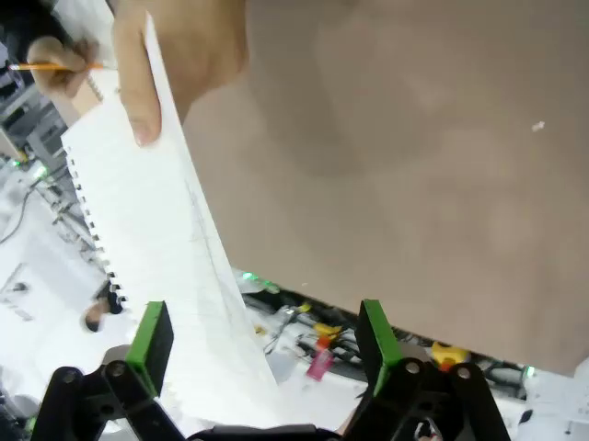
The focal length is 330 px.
distance camera to the spot at 515,140 = 0.183 metres
the spot at 163,352 → the spot at 504,243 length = 0.275 metres
the spot at 163,352 camera range = 0.115 metres
the spot at 129,230 distance to camera = 0.179 metres
more remote of the spot at 504,243 and the spot at 557,109 = The spot at 504,243
farther from viewpoint the spot at 76,235 vs the spot at 428,328 = The spot at 76,235
